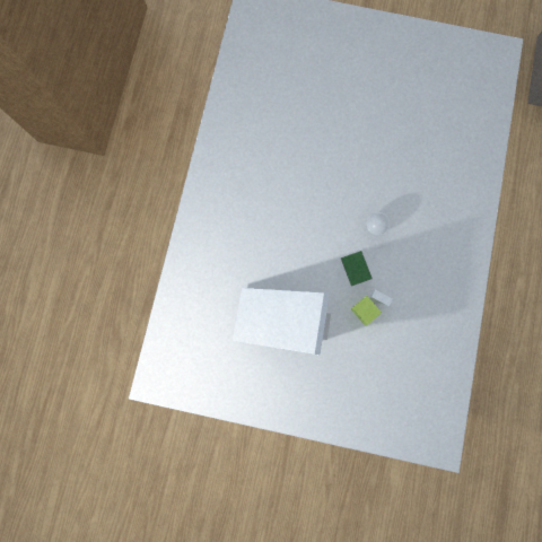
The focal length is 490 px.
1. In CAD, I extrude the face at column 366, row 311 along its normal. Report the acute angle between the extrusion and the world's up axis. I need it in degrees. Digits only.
1
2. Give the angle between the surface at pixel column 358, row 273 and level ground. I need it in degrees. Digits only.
6
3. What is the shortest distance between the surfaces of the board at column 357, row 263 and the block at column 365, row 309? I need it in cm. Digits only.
3.5
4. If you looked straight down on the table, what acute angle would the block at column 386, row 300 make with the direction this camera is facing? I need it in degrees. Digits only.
60
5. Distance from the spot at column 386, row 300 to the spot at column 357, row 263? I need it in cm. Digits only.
11.7
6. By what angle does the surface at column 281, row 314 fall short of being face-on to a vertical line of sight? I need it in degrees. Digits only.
40
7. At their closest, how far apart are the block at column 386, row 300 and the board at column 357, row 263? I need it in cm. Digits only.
2.9
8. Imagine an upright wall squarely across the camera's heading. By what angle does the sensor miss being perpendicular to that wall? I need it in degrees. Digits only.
9
